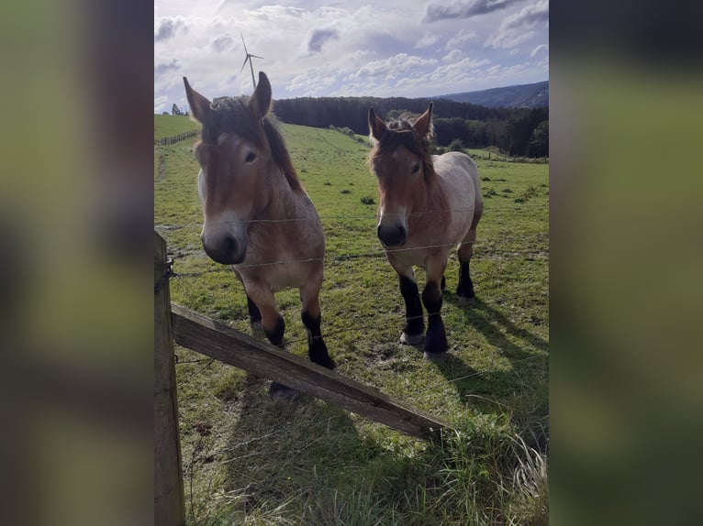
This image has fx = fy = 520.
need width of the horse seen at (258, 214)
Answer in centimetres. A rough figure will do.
58 centimetres.
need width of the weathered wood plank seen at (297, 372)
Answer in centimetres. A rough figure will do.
13 centimetres.
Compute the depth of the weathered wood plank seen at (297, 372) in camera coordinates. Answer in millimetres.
2449 millimetres.
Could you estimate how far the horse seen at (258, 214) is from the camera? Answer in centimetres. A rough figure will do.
279 centimetres.
